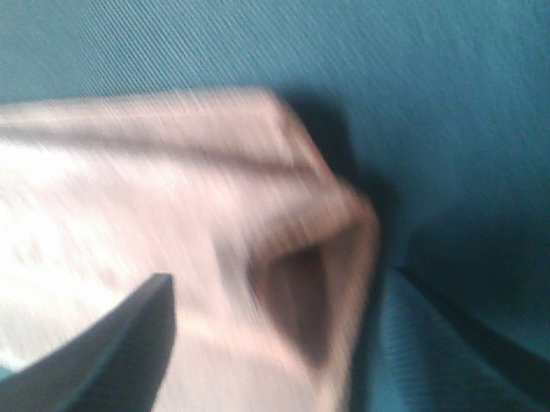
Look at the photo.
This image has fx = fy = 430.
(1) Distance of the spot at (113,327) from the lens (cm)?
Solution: The depth is 8.7 centimeters.
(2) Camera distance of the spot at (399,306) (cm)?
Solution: It's about 10.6 centimeters away.
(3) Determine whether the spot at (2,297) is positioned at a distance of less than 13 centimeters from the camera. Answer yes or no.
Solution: No
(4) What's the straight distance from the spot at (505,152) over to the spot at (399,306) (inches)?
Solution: Straight line: 1.9 inches.
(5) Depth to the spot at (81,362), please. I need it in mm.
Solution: The depth is 75 millimeters.
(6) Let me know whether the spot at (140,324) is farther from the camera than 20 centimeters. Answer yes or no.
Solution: No
